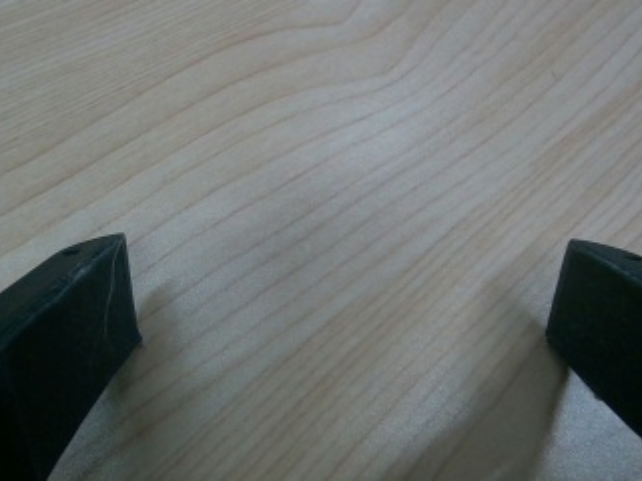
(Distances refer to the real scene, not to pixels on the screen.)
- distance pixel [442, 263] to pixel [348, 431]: 4 cm
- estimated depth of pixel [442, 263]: 11 cm
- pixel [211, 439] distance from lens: 9 cm
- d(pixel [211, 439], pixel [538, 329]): 8 cm
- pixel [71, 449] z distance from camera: 9 cm
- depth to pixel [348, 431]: 9 cm
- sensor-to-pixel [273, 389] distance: 9 cm
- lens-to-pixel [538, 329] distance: 10 cm
